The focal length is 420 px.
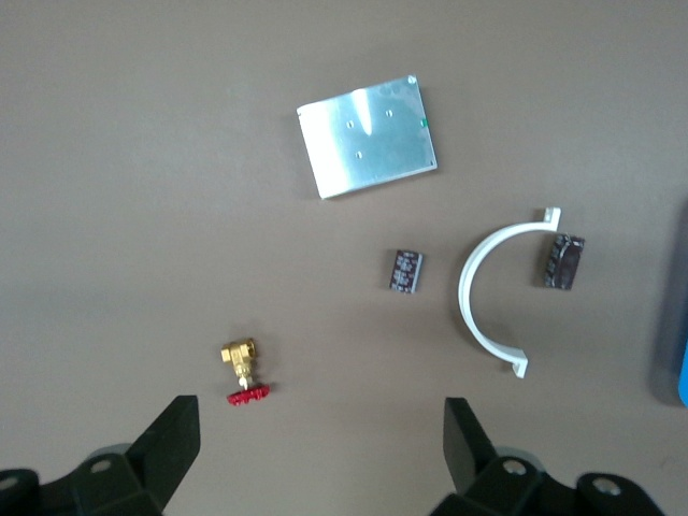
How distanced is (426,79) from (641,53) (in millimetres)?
234

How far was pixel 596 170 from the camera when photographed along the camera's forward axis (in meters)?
0.472

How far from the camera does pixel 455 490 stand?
53.8 cm

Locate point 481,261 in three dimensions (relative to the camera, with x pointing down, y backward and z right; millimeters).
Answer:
(-1, -494, 158)

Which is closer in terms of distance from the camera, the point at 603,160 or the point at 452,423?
the point at 452,423

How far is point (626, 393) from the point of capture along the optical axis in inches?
20.04

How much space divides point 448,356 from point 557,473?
0.212m

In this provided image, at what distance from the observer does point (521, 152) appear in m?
0.473

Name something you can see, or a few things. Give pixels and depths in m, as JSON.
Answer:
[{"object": "brown capacitor", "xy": [562, 263], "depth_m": 0.463}, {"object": "brass valve", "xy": [242, 367], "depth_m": 0.504}, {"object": "small dark capacitor", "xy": [406, 271], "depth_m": 0.472}, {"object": "metal plate", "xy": [368, 138], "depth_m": 0.443}]

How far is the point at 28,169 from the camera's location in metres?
0.503

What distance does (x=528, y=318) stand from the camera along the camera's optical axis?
501mm

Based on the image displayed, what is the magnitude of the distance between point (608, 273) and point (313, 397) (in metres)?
0.389

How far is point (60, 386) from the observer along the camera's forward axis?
0.544 meters

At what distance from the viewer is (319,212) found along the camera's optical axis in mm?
495

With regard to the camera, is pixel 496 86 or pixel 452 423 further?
pixel 496 86

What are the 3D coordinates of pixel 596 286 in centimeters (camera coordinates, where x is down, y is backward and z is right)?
(2.8, -49.1, 29.5)

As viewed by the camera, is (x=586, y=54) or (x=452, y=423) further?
(x=586, y=54)

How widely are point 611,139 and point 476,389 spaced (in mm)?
332
